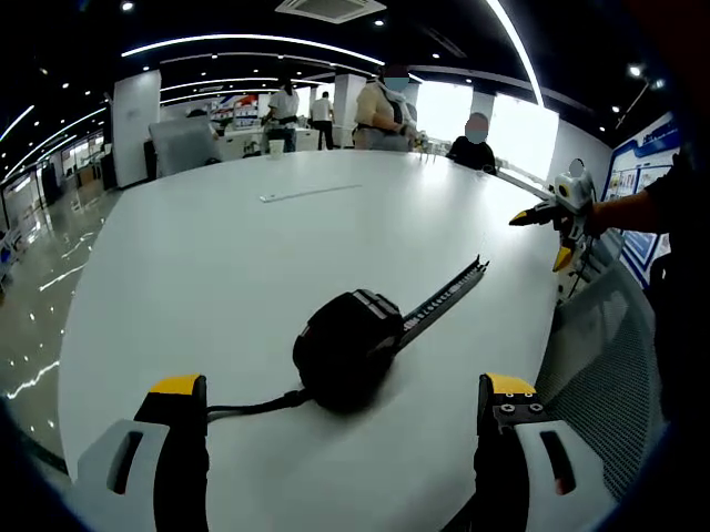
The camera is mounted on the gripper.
From the camera's viewpoint, the farther of the spot at <359, 160> and the spot at <200, 98> is the spot at <200, 98>.
The camera is separated from the spot at <399, 364> by 21.8cm.
The front-to-back separation from the spot at <255, 333> back to the spot at <183, 268> is 6.2cm.
Seen from the camera, the spot at <401, 146> lies at a depth of 149.6cm.
The spot at <359, 160> lies at a distance from the spot at <200, 98> of about 624.0cm.
